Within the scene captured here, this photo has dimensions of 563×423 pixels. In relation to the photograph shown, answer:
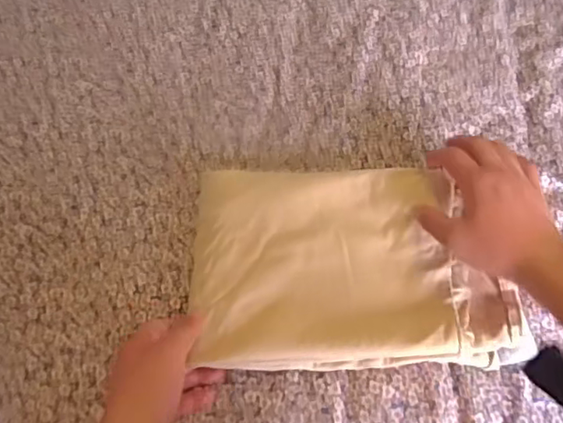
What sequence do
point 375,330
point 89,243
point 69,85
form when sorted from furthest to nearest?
point 69,85
point 89,243
point 375,330

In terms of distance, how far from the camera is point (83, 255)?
55.2 centimetres

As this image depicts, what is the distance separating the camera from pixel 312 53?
25.01 inches

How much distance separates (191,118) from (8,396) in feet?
1.00

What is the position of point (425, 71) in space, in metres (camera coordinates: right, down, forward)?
(0.164, -0.161, 0.622)

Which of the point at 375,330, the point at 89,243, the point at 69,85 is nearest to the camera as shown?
the point at 375,330

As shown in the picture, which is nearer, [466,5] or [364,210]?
[364,210]

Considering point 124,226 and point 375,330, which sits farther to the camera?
point 124,226

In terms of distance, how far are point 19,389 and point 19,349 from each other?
3.3cm

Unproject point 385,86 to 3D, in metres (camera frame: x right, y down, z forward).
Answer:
(0.116, -0.140, 0.611)

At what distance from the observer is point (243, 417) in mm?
507

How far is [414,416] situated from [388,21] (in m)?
0.42

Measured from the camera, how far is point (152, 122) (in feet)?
1.98

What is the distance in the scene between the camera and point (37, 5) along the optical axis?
654mm

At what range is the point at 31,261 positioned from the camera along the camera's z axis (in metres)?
0.55

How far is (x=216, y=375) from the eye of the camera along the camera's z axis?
528 millimetres

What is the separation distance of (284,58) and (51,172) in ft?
0.91

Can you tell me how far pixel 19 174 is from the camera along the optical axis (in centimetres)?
57.9

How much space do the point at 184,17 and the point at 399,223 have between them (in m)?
0.36

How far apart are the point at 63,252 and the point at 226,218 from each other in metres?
0.17

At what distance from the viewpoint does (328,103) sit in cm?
60.5

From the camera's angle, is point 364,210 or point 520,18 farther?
point 520,18

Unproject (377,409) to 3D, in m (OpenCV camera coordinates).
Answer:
(0.080, 0.160, 0.500)
